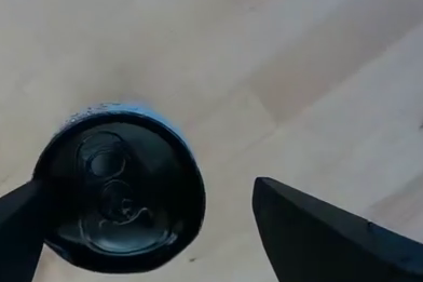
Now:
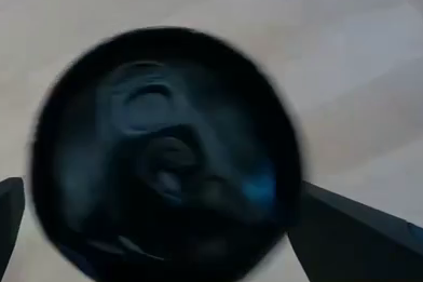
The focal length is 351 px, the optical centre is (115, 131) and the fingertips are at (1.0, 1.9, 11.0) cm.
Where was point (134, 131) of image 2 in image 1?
[95, 178]
